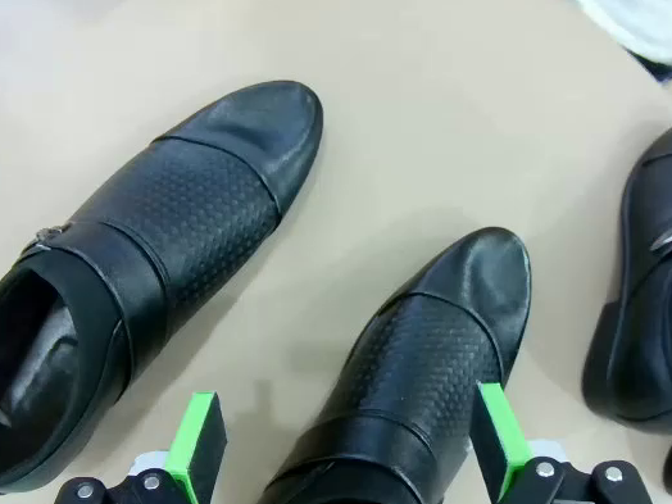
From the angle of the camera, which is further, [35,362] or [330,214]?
[330,214]

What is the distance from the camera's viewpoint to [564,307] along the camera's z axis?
0.923 feet

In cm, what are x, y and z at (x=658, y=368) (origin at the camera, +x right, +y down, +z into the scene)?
(18.0, 6.4, 21.0)

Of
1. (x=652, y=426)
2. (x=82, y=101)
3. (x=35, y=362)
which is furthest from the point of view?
(x=82, y=101)

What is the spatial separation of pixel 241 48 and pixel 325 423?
0.234 metres

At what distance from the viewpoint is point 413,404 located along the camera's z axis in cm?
19.1

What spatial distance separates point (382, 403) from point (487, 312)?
3.14 inches

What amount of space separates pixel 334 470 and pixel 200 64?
24.9 cm

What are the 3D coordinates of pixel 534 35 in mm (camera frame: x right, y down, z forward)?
(156, -173, 319)

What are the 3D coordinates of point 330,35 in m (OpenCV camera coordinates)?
(-0.004, -0.147, 0.293)

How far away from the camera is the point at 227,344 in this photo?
24.9 centimetres

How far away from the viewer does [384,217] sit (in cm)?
27.4

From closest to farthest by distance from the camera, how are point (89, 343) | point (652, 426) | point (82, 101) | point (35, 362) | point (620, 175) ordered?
point (89, 343) → point (35, 362) → point (652, 426) → point (82, 101) → point (620, 175)

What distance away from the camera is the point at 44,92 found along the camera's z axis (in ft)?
0.850

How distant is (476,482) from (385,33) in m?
0.301

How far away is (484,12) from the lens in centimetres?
31.6

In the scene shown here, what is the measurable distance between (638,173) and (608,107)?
61 mm

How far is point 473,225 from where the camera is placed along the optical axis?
0.925 feet

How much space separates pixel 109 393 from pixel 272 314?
10.5 cm

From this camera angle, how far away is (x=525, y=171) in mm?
294

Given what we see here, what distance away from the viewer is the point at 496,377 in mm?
229

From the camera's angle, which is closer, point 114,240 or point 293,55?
point 114,240

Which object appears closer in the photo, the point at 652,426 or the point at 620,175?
the point at 652,426
